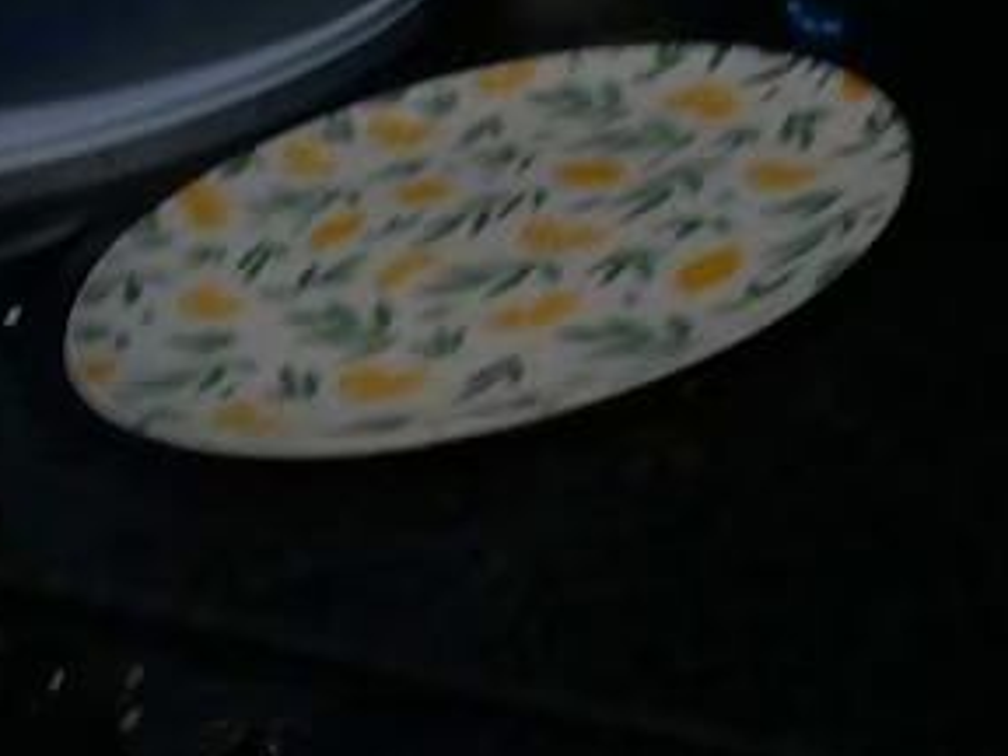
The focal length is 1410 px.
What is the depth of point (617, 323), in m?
0.290
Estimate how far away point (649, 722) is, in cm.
19.9
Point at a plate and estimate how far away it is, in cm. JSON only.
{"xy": [477, 250], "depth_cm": 33.5}
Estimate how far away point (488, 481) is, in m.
0.259
